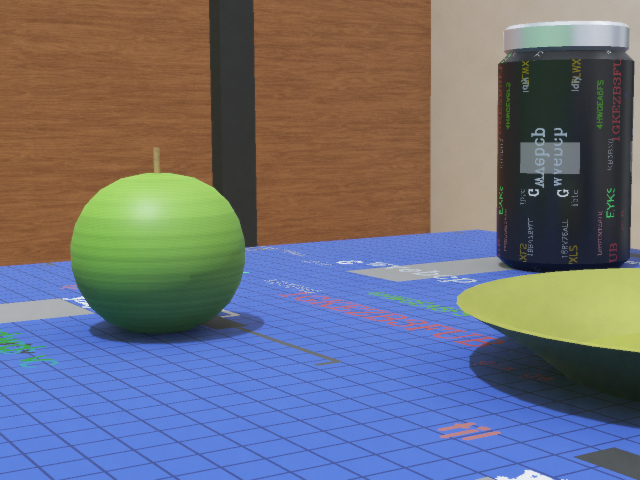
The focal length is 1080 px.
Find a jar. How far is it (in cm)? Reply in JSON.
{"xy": [565, 146], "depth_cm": 56.7}
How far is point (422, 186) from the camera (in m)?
4.815
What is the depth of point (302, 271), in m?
0.599
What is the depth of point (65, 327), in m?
0.440
